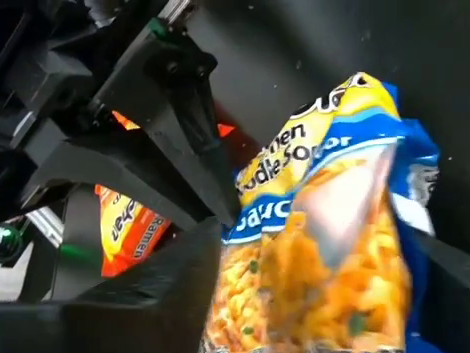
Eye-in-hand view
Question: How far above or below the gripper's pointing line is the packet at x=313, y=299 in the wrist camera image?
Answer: 0.3 cm down

